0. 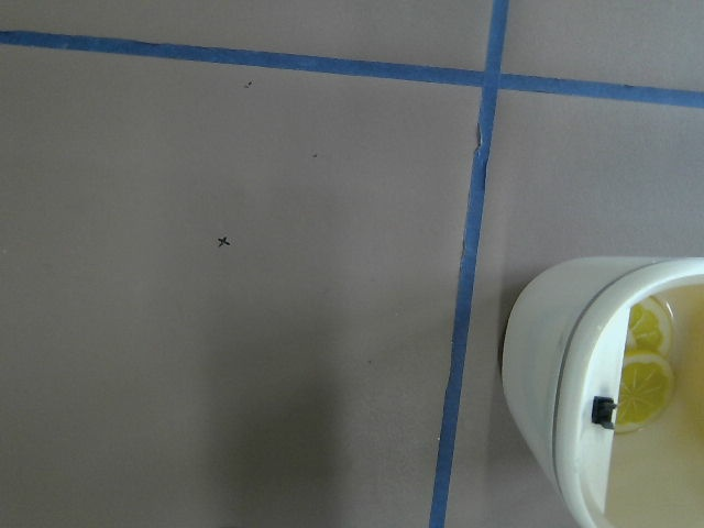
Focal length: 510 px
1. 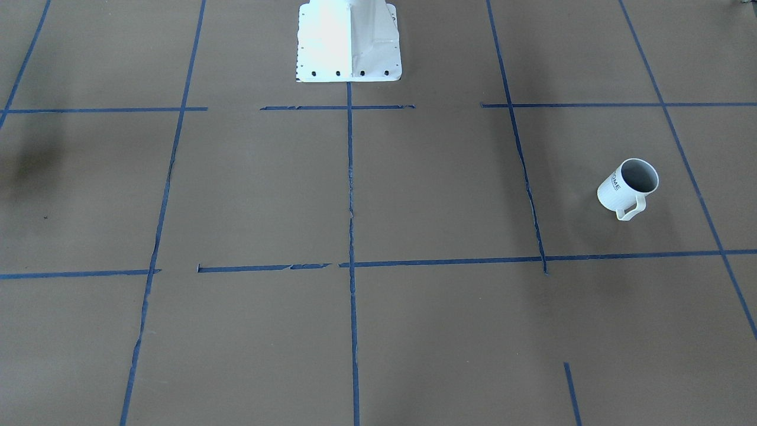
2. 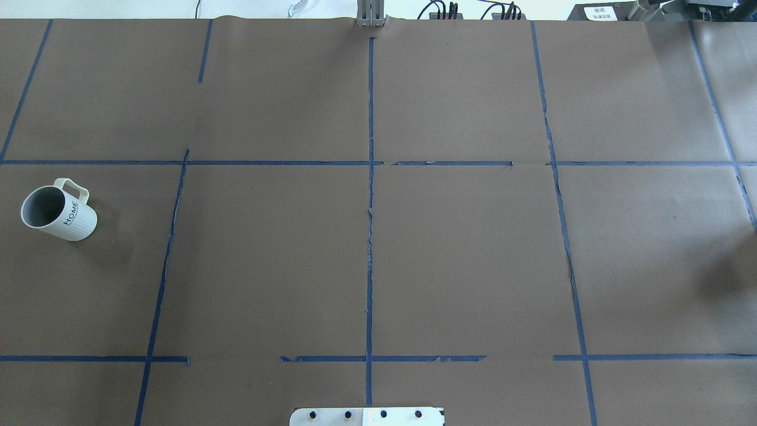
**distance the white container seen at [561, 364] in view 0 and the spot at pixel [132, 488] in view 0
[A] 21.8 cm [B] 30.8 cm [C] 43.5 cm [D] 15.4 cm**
B

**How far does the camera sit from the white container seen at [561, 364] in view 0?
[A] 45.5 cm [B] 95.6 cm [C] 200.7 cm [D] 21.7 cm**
D

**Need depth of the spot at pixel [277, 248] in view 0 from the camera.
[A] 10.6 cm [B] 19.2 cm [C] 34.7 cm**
C

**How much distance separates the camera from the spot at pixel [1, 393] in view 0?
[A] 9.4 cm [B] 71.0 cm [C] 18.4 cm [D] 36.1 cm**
D

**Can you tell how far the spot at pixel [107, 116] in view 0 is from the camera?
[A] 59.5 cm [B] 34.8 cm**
B

